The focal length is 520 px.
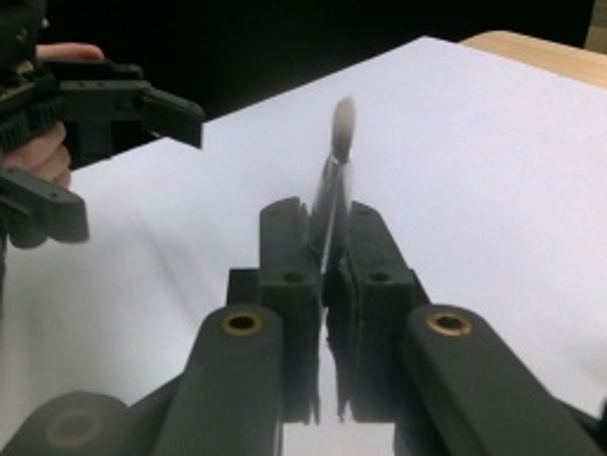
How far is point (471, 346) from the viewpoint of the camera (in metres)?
0.068

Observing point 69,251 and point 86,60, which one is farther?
point 69,251

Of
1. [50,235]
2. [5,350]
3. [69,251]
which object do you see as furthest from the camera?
[69,251]

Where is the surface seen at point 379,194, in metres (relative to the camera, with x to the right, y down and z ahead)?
(0.054, -0.024, 0.378)

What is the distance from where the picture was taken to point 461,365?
0.210 ft

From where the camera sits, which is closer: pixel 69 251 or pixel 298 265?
pixel 298 265

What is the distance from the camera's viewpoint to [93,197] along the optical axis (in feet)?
1.512

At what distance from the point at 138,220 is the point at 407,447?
14.60 inches

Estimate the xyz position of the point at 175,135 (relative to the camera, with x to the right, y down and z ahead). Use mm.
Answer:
(-72, -52, 284)

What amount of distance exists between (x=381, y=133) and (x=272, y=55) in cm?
52.7

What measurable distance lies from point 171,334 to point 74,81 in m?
0.157

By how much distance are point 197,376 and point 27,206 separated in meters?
0.169

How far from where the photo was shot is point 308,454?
234 millimetres

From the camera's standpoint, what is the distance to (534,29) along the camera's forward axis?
1159 millimetres

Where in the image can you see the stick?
(343,133)

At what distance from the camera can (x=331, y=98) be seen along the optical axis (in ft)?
1.721

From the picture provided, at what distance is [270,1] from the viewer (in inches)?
33.81

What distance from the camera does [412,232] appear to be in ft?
1.112
